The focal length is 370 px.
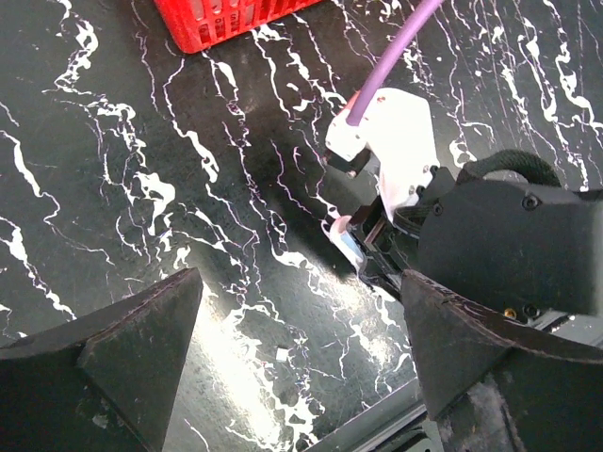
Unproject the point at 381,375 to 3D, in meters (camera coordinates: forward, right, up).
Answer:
(0.378, 0.081, -0.151)

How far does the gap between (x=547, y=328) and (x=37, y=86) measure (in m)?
0.58

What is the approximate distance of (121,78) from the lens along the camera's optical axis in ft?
1.09

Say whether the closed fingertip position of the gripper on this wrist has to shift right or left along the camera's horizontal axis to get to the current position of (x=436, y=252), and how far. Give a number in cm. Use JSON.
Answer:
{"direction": "right", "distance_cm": 5.7}

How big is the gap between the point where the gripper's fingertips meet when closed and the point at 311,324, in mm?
228

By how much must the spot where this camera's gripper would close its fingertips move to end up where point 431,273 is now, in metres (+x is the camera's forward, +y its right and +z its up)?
(0.004, 0.056, 0.001)

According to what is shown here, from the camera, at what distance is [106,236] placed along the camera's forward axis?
1.079 ft

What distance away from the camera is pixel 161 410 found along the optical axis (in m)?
0.11

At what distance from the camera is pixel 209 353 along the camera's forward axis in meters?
0.34

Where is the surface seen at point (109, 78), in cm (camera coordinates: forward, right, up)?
(33.1, -17.6, 13.7)

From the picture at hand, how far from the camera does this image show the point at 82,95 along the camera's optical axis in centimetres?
32.6

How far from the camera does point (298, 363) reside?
36.2 centimetres

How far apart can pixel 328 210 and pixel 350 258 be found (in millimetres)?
61

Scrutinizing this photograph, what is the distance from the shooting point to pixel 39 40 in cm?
32.0

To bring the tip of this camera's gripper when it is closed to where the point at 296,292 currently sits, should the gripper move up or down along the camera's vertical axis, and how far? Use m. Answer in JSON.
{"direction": "down", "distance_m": 0.043}

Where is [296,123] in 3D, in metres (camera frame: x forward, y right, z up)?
(0.364, -0.006, 0.105)

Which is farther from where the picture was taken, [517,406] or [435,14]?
[435,14]

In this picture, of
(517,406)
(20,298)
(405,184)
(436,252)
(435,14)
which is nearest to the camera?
(517,406)

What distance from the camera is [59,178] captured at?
32.2cm

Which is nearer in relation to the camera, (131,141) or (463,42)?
(131,141)

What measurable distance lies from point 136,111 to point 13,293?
0.19 m

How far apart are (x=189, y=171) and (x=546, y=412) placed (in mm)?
330

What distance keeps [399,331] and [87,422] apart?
349 mm

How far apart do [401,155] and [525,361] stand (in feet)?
0.54

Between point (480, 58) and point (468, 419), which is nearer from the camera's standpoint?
point (468, 419)

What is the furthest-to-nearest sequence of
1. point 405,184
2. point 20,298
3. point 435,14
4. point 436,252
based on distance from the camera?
point 435,14
point 20,298
point 405,184
point 436,252

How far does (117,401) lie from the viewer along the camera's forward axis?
0.276ft
